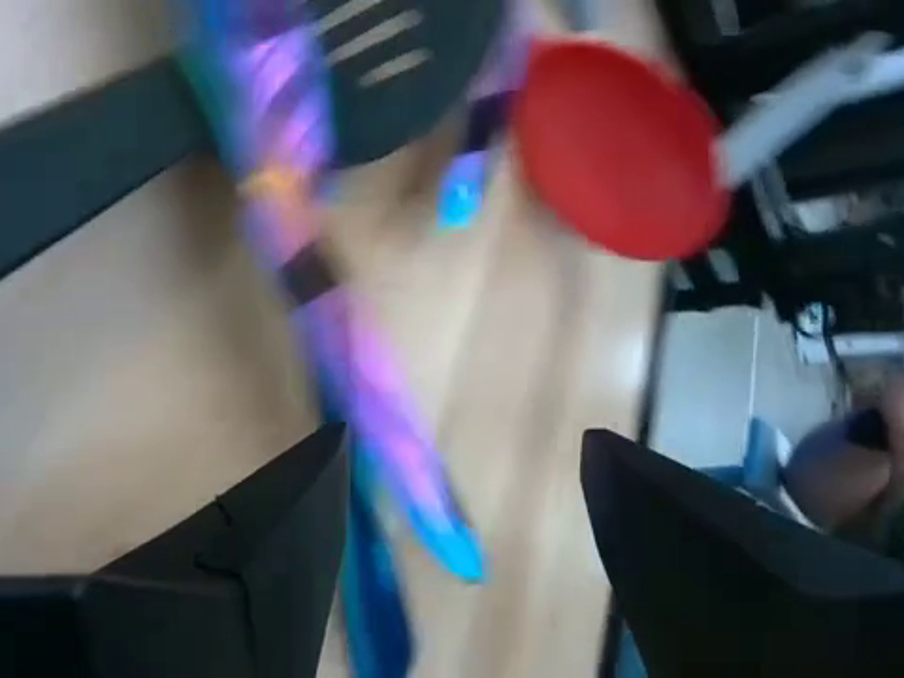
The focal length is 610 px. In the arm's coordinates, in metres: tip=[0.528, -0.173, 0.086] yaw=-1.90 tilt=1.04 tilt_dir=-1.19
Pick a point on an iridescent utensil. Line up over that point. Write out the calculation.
Iridescent utensil: at (353, 368)
Going straight down, the gripper lands at: (272, 462)
Error right in the image ≈ 0.001 m
Error up in the image ≈ 0.019 m
Image right, in the arm's axes = (cos(yaw), sin(yaw)) = (cos(-1.90), sin(-1.90)) = (-0.323, -0.946)
Image up, in the arm's axes = (-sin(yaw), cos(yaw)) = (0.946, -0.323)
Move = error right × image right + error up × image up = 0.001 × (-0.323, -0.946) + 0.019 × (0.946, -0.323) = (0.018, -0.007) m
New position = tip + move = (0.528, -0.173) + (0.018, -0.007) = (0.546, -0.180) m
Length of the move = √(0.018² + (-0.007)²) = 0.019 m
Lined up before moving (within 0.02 m)? 0.019 < 0.02, so yes
